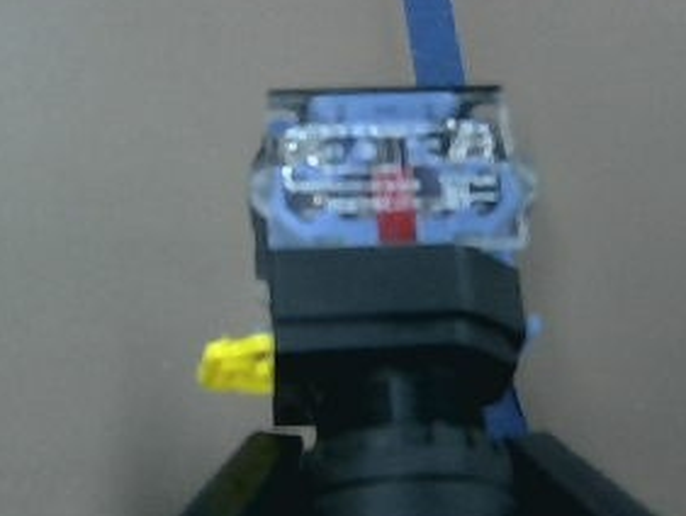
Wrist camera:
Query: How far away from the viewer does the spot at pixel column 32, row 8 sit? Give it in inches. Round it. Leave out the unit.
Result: 9
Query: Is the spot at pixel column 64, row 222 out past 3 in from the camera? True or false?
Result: true
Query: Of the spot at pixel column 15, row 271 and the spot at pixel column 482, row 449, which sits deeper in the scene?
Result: spot at pixel column 15, row 271
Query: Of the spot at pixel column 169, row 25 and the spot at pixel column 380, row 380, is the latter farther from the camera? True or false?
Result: false
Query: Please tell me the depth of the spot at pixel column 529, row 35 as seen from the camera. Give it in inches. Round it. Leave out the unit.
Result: 9
